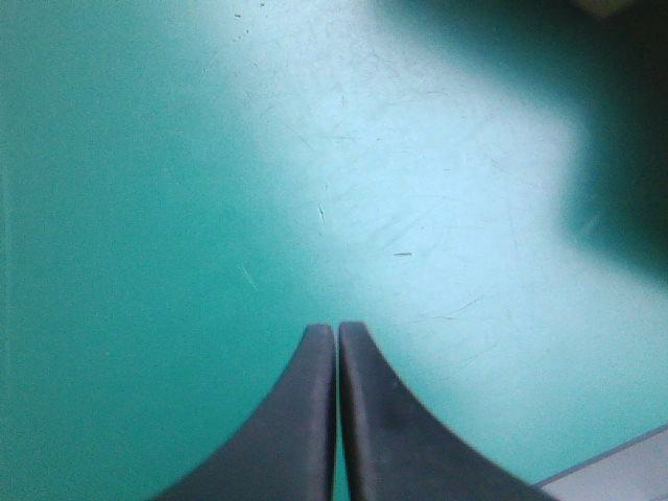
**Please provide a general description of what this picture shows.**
The picture shows a close view of a scratched, glossy teal-green surface with light reflecting off it, a dark shadow towards the upper right, and two dark gripper fingers at the bottom.

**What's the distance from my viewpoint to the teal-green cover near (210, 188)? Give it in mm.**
293 millimetres.

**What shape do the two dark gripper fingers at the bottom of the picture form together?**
Together they form a roughly triangular shape that narrows towards the top.

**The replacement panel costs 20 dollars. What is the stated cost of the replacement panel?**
The replacement panel costs 20 dollars.

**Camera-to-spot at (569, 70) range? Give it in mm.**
285 millimetres.

